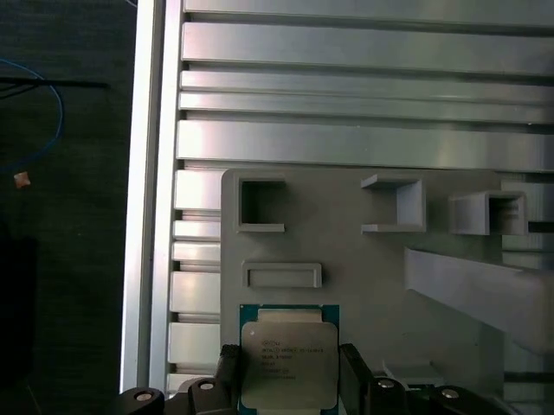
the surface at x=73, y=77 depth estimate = 1.100 m
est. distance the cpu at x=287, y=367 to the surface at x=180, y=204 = 0.164 m
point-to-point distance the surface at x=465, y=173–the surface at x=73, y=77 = 1.233 m
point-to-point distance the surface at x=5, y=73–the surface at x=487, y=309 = 1.445 m
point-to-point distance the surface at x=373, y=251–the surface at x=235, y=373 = 0.164 m
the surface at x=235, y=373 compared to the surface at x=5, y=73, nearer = the surface at x=235, y=373
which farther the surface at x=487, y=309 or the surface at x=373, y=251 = the surface at x=373, y=251
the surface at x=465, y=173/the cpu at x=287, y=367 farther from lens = the surface at x=465, y=173
